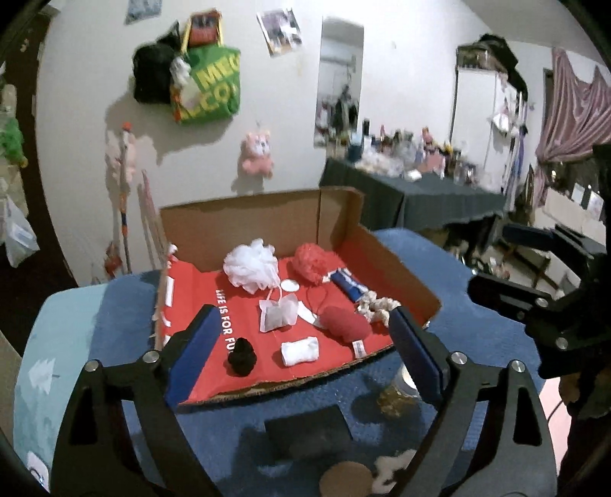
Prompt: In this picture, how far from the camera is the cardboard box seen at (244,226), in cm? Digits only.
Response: 39

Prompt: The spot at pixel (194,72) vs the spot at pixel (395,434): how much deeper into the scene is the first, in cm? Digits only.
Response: 55

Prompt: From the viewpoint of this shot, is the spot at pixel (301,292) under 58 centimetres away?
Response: Yes.

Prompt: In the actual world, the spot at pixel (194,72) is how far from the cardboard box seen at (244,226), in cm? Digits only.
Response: 86

